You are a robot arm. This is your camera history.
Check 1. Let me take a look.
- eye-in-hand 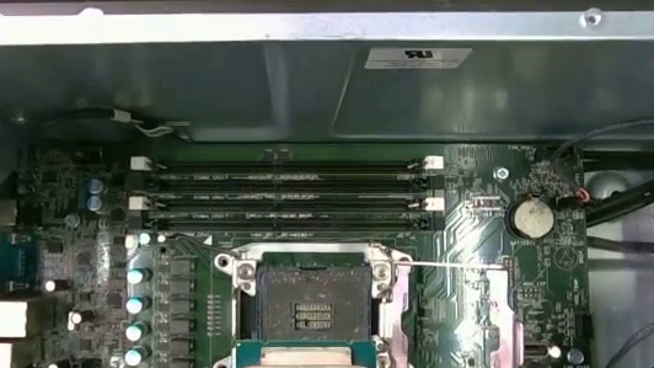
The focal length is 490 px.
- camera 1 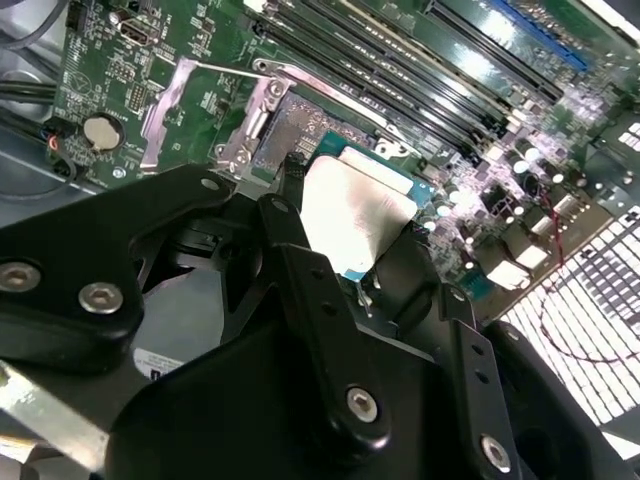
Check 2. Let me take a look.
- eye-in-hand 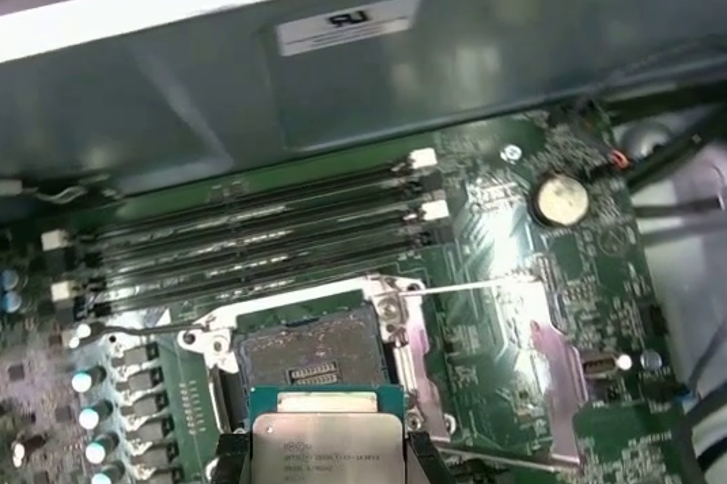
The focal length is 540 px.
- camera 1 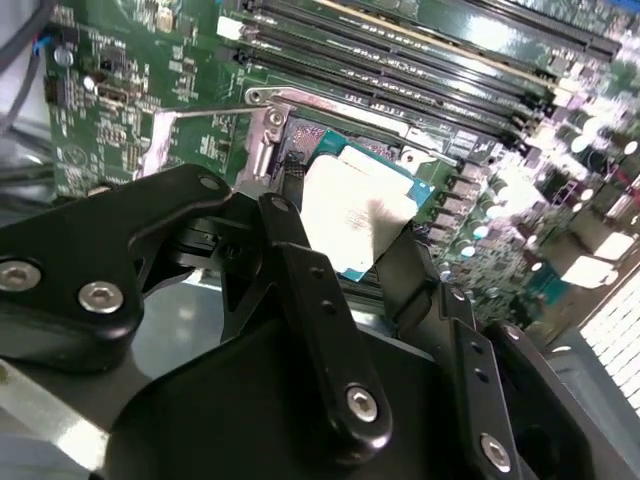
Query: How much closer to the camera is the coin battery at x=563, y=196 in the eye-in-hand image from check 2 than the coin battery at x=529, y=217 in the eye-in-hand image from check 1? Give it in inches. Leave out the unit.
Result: 1.3
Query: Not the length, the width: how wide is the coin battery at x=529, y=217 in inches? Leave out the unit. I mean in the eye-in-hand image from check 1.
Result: 0.9
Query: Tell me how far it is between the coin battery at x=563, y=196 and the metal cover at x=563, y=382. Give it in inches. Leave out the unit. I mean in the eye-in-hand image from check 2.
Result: 2.9
